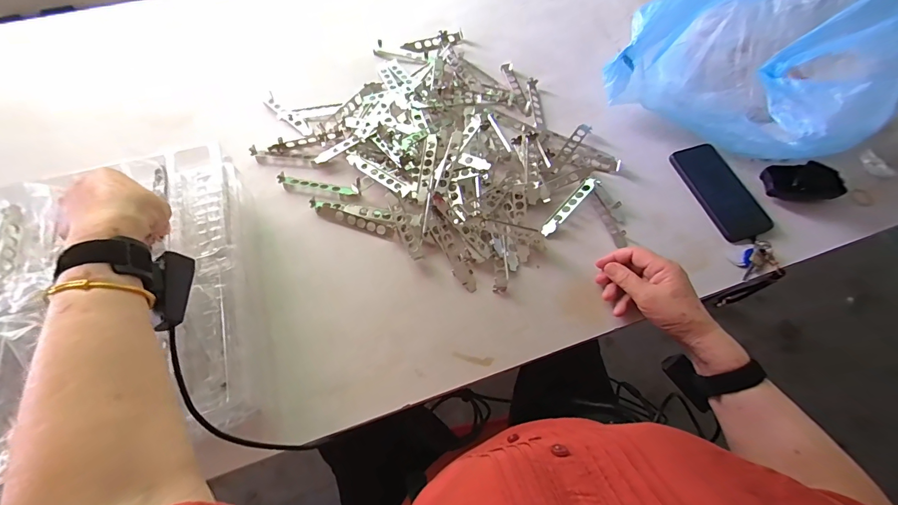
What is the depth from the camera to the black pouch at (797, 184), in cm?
57.7
